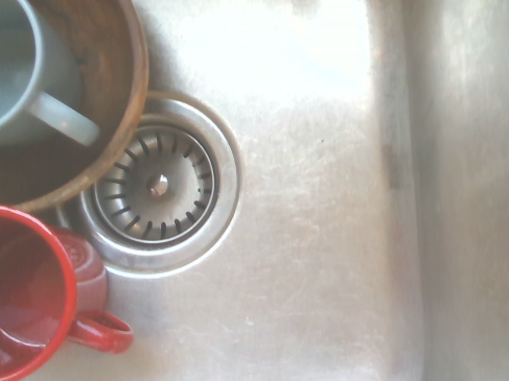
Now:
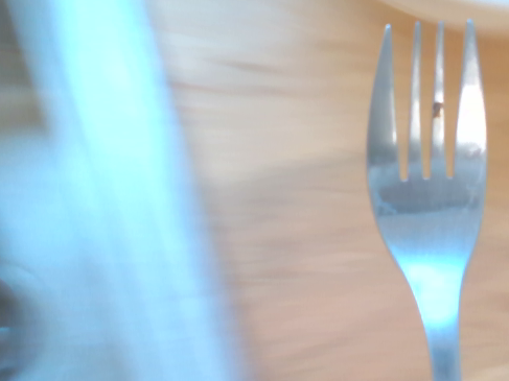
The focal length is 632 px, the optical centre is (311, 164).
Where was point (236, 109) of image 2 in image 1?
out of view
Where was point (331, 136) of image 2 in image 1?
out of view
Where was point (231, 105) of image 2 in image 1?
out of view
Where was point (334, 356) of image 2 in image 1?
out of view
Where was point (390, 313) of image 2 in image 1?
out of view
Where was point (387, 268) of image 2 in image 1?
out of view
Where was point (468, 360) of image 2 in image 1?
out of view
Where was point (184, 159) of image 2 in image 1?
out of view
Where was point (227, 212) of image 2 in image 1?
out of view
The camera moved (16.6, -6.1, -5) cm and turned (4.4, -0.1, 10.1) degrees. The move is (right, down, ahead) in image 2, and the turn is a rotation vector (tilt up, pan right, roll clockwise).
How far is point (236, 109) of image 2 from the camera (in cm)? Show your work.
In image 1: out of view, so can't triangulate
Estimated depth ≈ 25.9 cm
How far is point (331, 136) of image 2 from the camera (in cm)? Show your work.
In image 1: out of view, so can't triangulate
Estimated depth ≈ 25.7 cm
